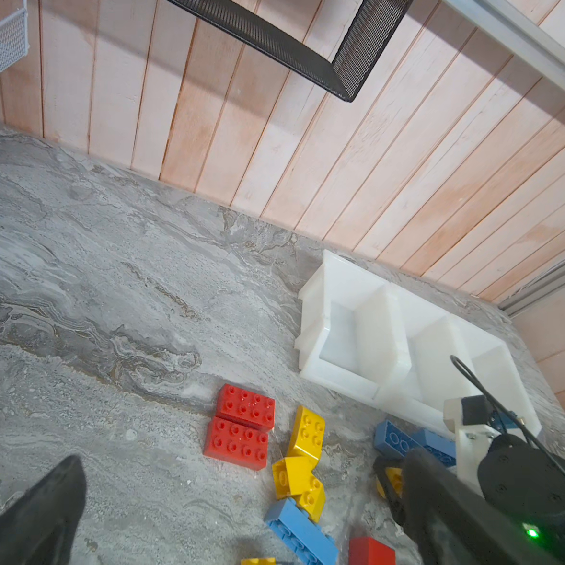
**Question:** To line the gripper up with the blue lego at [287, 520] along the image's horizontal axis, should it move left or right? Format: JSON
**Answer:** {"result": "right"}

**Question:** In the image, does the yellow brick at [293, 467] appear to the left of the gripper? Format: JSON
**Answer:** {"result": false}

**Question:** The blue lego at [287, 520] stays where it is. Does the red lego at [245, 408] need to move up or down in the image to get there? Format: JSON
**Answer:** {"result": "down"}

